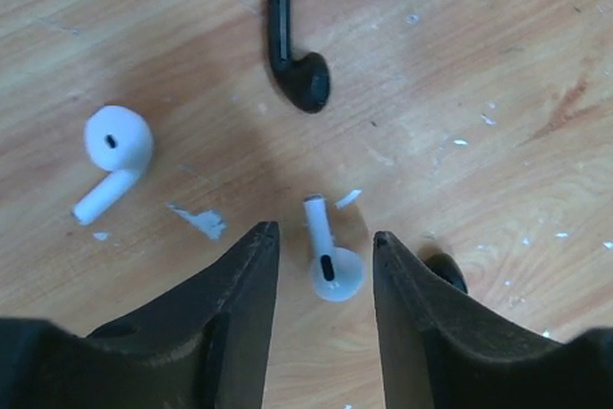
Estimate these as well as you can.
Suppose the white earbud at x=117, y=135 gets towed away from the black earbud at x=302, y=79. Which side of the white earbud at x=117, y=135 is at the front, left or right?
Left.

So that the arms' paths don't cross, which object should the right-hand arm in the image handle, the black earbud at x=302, y=79 or the white earbud at x=117, y=135?
The black earbud.

